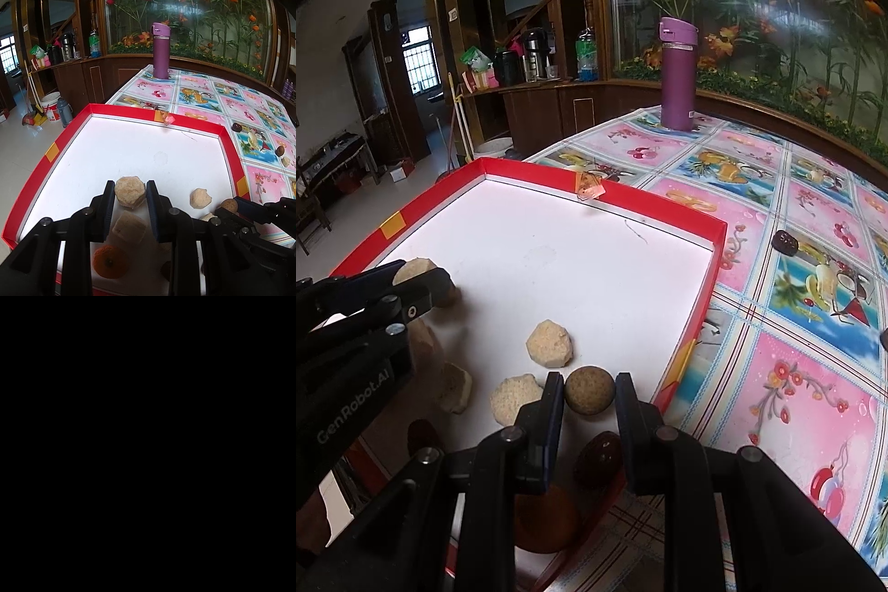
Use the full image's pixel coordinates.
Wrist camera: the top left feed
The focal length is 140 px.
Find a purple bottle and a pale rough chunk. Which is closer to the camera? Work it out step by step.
Purple bottle: pixel (160, 51), depth ≈ 39.8 cm
Pale rough chunk: pixel (130, 191), depth ≈ 10.9 cm
Depths: 10.9 < 39.8
Closer to the camera: pale rough chunk
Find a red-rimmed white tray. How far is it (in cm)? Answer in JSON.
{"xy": [76, 139], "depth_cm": 22.0}
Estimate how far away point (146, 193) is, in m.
0.11
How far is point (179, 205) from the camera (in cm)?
14.3
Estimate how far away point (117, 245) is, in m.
0.11
